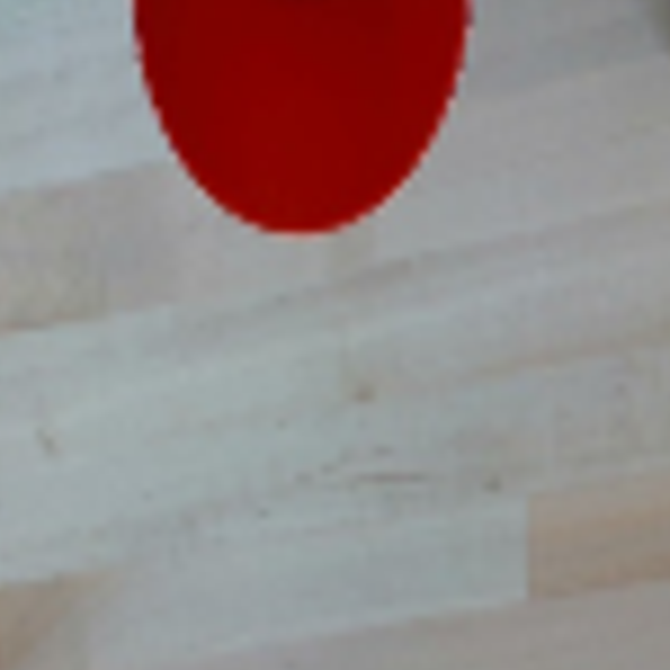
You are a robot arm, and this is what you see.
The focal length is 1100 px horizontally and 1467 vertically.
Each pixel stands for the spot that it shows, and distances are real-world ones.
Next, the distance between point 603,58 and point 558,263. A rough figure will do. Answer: Going straight from point 603,58 to point 558,263 covers 2 in.
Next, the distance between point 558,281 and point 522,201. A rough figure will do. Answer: Going straight from point 558,281 to point 522,201 covers 1 in.
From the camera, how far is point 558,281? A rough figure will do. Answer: The range from the camera to point 558,281 is 14 in.
